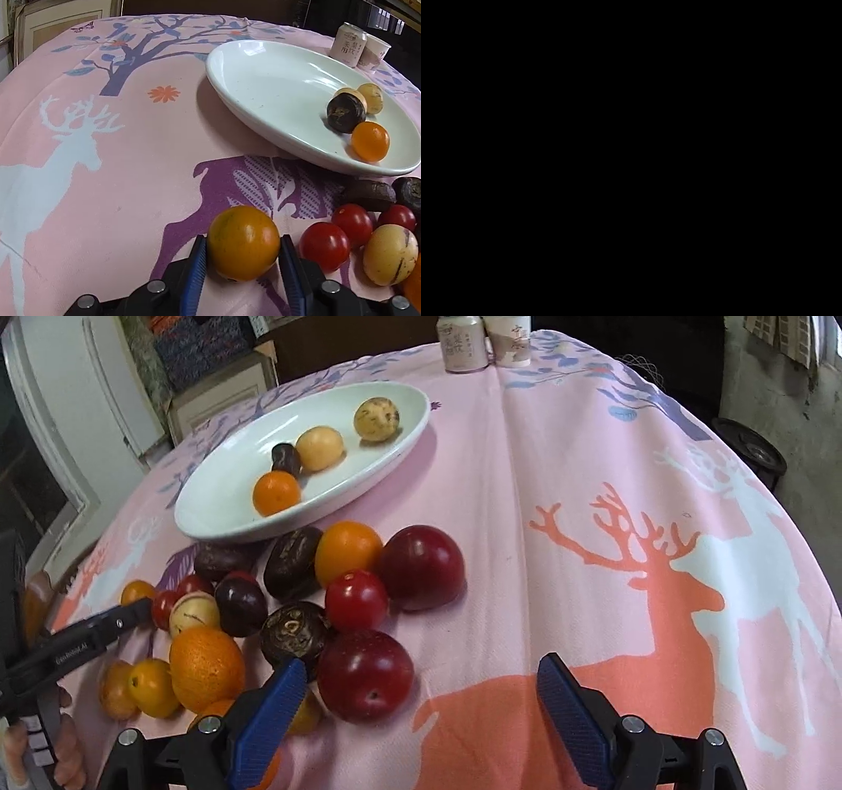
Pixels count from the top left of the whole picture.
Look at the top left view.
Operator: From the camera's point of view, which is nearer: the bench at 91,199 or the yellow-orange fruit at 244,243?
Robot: the yellow-orange fruit
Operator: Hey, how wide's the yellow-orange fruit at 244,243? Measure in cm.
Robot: about 3.4 centimetres
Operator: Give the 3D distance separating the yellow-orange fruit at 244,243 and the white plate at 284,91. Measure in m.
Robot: about 0.207 metres
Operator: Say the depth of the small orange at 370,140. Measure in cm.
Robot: about 18.4 centimetres
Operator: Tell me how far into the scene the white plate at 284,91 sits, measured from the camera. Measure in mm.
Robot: about 255 millimetres
